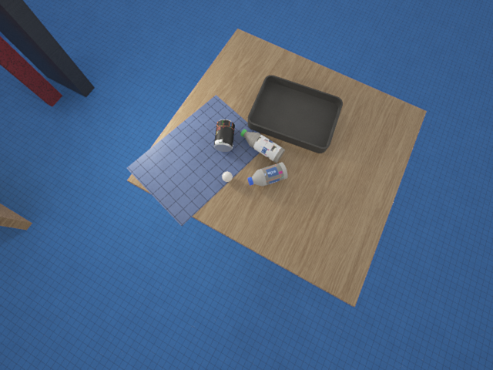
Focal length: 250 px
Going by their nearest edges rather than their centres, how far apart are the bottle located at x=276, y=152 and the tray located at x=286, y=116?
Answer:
around 2.5 cm
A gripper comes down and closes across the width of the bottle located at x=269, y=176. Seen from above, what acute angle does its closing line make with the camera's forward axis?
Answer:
around 19°
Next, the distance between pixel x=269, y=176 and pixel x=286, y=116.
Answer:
around 30.9 cm
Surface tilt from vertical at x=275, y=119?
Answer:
around 90°
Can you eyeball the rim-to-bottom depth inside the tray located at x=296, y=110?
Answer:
around 3.7 cm
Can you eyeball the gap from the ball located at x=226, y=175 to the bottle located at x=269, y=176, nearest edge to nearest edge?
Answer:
around 5.9 cm
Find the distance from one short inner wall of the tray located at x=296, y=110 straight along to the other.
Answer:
around 33.5 cm
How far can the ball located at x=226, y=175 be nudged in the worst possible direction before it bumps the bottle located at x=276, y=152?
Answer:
around 13.6 cm
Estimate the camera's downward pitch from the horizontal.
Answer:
around 72°
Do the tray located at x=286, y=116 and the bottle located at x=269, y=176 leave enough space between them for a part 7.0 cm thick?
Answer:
yes
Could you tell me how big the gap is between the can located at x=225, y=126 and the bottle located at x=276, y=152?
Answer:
around 2.6 cm
